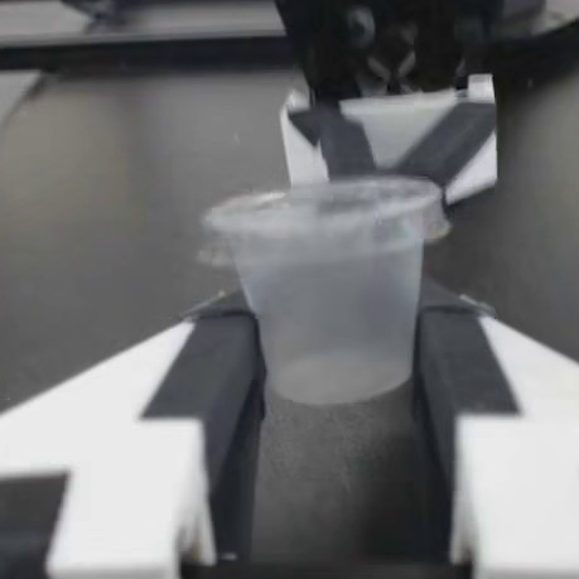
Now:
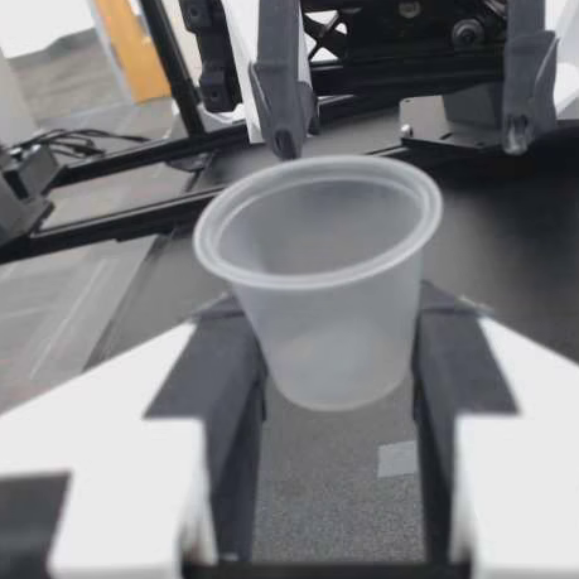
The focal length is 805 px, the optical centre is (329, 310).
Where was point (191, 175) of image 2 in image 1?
[90, 20]
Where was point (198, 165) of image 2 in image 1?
[100, 10]
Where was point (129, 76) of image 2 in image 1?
out of view
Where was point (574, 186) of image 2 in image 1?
[501, 98]
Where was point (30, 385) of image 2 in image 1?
out of view
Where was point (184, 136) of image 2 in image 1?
out of view
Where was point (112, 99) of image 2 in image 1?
out of view
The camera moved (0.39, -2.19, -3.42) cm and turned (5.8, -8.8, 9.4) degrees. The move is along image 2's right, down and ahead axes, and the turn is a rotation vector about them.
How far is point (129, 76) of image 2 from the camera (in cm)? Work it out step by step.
Match in image 1: out of view, so can't triangulate
Depth: about 306.2 cm
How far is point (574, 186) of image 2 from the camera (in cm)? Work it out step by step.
Match in image 1: (501, 98)
Lens distortion: small
Without the rotation = (501, 98) rotated by (-5.8, 8.8, -9.4) degrees = (598, 140)
Shift in y = 140 - 186 = -46 px
Pixels from centre = 140 - 310 = -170 px
Depth = (focal length * move down - pixels from centre * move ahead) / shift = (805 * (-2.19) - (-170) * (-3.42)) / (-46) = (-1762.95 - 581.4) / (-46) = -2344.35 / (-46) = 51.0 cm
